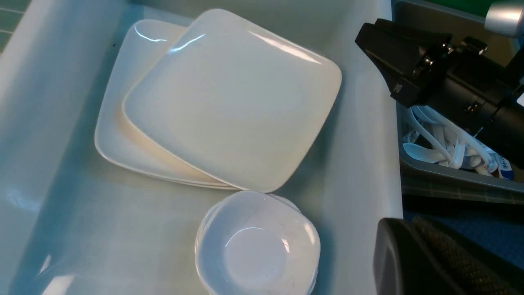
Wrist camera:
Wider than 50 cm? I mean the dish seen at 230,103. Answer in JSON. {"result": false}
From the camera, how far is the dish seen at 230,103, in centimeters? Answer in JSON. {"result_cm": 51.3}
